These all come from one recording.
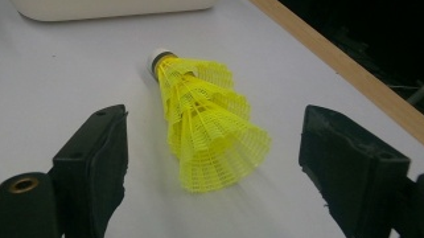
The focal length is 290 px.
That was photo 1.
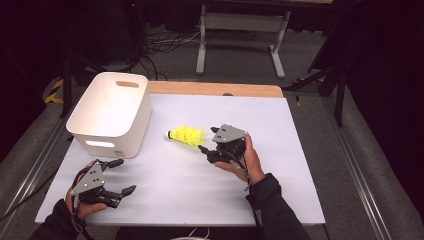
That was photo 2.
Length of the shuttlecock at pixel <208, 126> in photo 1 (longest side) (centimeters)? Roughly 10.0 cm
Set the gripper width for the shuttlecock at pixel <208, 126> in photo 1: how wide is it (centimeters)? Roughly 5.7 cm
